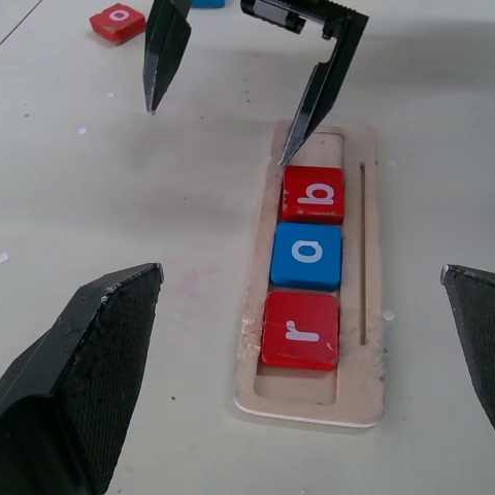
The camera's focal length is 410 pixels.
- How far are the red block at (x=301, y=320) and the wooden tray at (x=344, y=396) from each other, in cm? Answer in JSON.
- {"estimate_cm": 3.5}
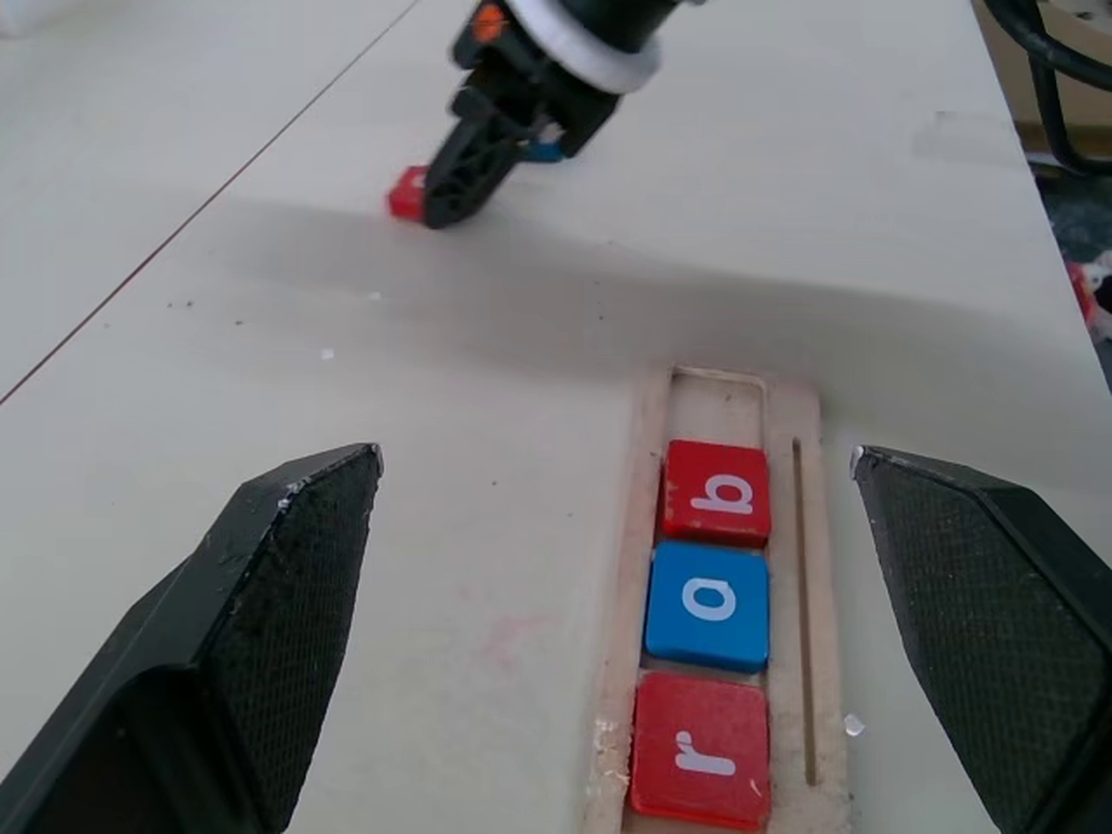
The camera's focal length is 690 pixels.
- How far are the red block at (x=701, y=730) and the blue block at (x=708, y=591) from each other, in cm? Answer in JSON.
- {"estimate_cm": 3.6}
